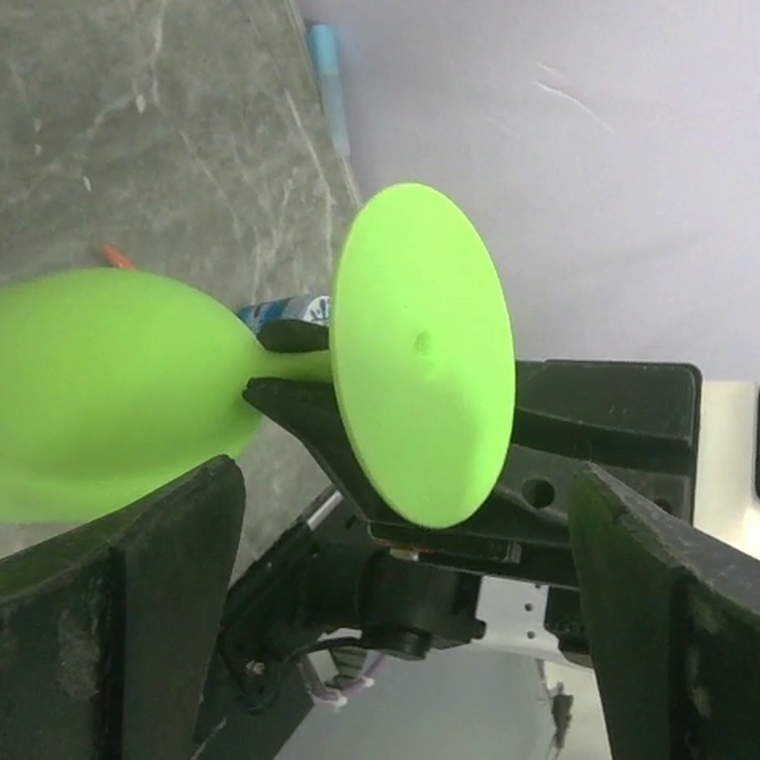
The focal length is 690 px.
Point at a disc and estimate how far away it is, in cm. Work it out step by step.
Pixel: (422, 341)
Edges: (404, 186), (442, 527)
Apparent span = √((442 − 404)² + (527 − 186)²) = 343 px
Physical span ≈ 7.3 cm
Depth = focal length × physical span / apparent span = 690 × 7.3 / 343 = 14.7 cm
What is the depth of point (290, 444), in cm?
54.2
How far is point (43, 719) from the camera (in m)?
0.073
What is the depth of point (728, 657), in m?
0.069
